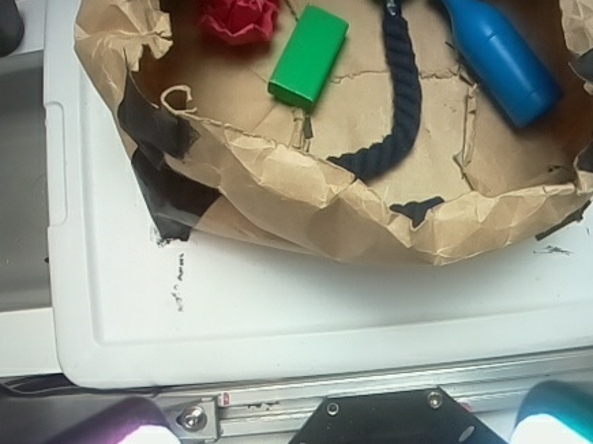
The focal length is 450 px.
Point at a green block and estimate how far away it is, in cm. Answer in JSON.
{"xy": [308, 56], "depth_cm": 27.7}
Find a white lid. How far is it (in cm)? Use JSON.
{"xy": [368, 322], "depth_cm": 29.1}
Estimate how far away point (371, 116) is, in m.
0.294
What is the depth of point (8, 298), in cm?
30.0
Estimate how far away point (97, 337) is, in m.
0.293
